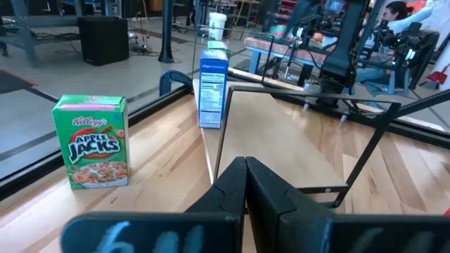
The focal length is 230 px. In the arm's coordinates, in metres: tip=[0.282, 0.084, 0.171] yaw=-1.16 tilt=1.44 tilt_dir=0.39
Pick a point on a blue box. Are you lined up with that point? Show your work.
Blue box: at (213, 88)
Going straight down, the gripper lands: below the image
Error right in the image: about -0.024 m
Error up in the image: about 0.270 m
Image right, in the arm's axes = (cos(yaw), sin(yaw)) = (cos(-1.16), sin(-1.16)) = (0.399, -0.917)
Image up, in the arm's axes = (-sin(yaw), cos(yaw)) = (0.917, 0.399)
Move = error right * image right + error up * image up = -0.024 * (0.399, -0.917) + 0.270 * (0.917, 0.399) = (0.238, 0.130) m
Goal = tip + move = (0.282, 0.084) + (0.238, 0.130) = (0.520, 0.214) m
Distance to move = sqrt(0.238^2 + 0.130^2) = 0.271 m
Lined up (within 0.02 m)? 0.271 >= 0.02, so no
